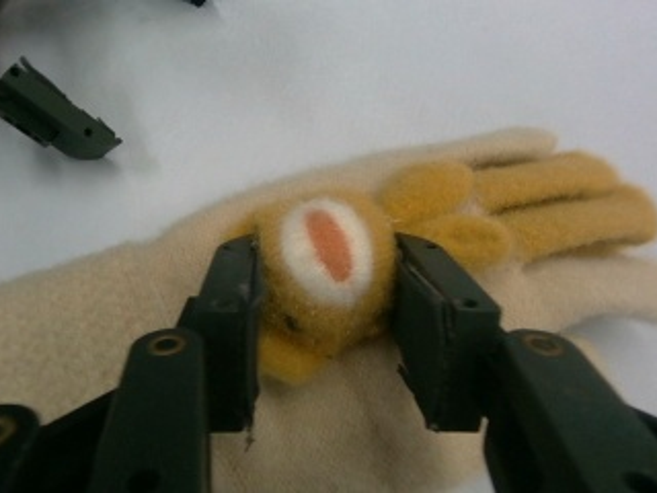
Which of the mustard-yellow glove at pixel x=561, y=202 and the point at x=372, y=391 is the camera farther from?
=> The mustard-yellow glove at pixel x=561, y=202.
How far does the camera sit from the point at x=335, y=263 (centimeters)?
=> 9.7cm.
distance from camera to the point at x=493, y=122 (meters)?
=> 0.193m.
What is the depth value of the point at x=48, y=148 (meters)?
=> 0.167m.
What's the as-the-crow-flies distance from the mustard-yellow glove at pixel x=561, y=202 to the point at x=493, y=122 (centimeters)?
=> 4.7cm.
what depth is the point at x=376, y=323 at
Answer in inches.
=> 4.2in.
